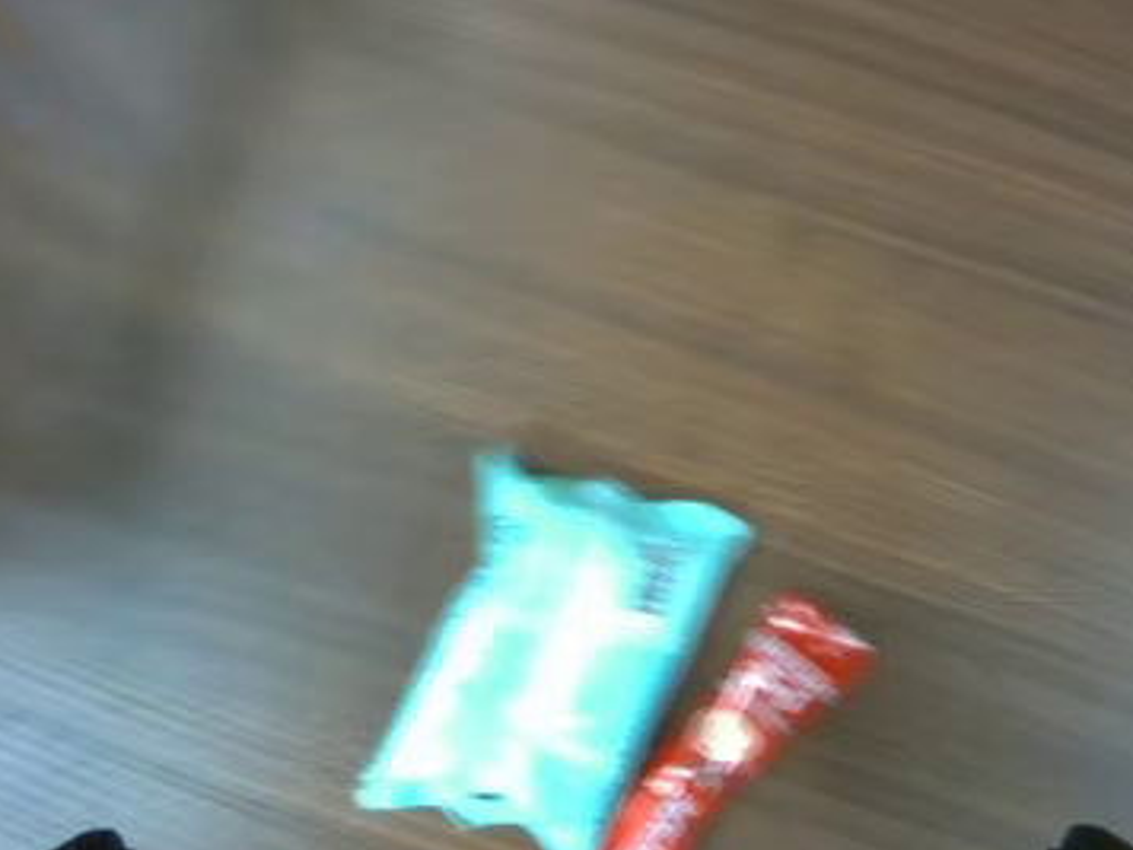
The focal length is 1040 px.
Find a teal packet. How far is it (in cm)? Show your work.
Position in the image: (584, 600)
Edge pixels: (495, 822), (618, 484)
Apparent span = sqrt((618 - 495)^2 + (822 - 484)^2) = 360 px
Real span ≈ 12.0 cm
Depth = focal length * real span / apparent span = 1040 * 12.0 / 360 = 34.7 cm
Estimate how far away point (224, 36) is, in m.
0.318
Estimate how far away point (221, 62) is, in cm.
32.0
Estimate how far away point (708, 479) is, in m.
0.344
